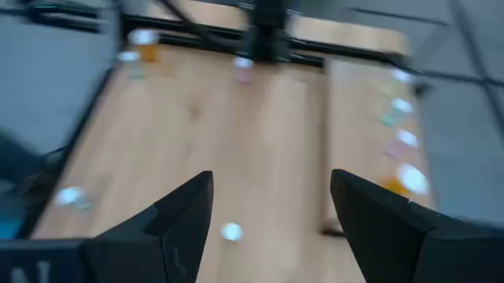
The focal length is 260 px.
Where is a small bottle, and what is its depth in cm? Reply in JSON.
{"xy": [402, 108], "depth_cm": 48.9}
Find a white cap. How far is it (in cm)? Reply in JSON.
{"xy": [413, 180], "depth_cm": 40.9}
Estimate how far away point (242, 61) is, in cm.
58.2
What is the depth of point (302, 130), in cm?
57.6
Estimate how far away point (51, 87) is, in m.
1.528
